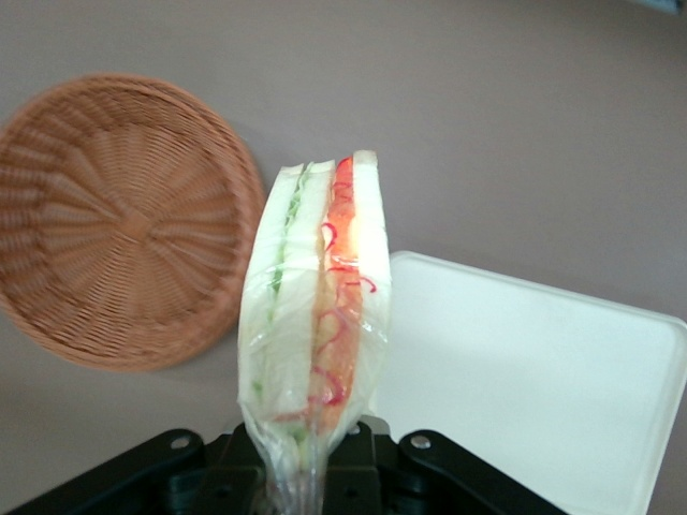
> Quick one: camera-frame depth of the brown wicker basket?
44.6 cm.
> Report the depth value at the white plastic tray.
48.4 cm.
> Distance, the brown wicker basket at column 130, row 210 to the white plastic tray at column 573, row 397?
54.3 cm.
